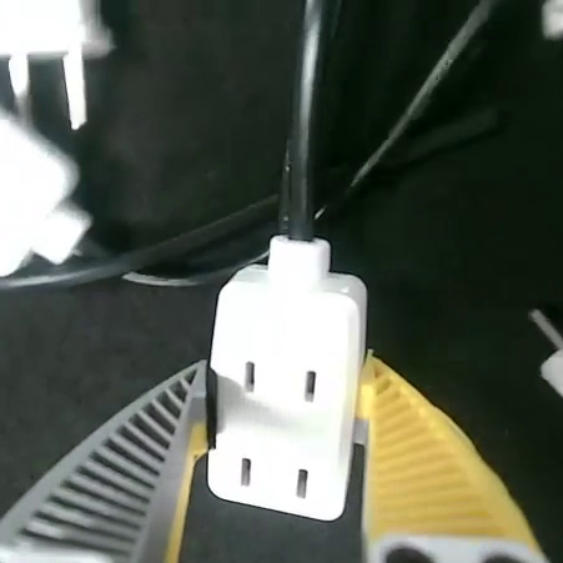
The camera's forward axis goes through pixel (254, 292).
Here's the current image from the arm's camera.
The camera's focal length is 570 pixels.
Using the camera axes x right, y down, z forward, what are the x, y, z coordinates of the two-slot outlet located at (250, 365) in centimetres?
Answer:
(-0.1, 1.6, 12.2)
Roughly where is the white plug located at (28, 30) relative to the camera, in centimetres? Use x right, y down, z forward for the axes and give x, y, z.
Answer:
(-4.6, -5.4, 11.7)
